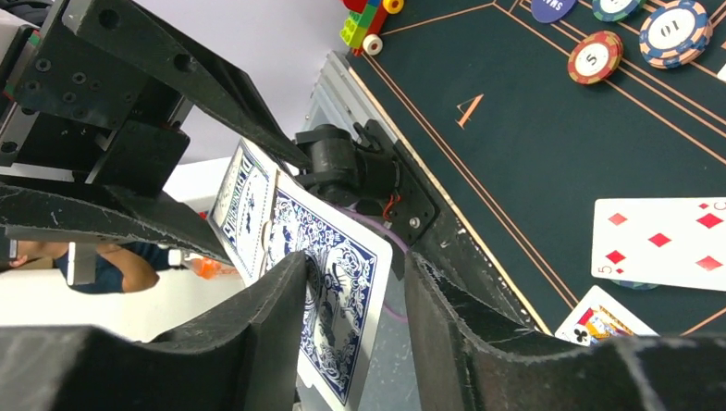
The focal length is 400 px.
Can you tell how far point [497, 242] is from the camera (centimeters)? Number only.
42.4
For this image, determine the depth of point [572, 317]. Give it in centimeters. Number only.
35.6
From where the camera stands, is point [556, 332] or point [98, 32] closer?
point [98, 32]
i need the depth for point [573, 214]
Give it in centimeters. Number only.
36.0
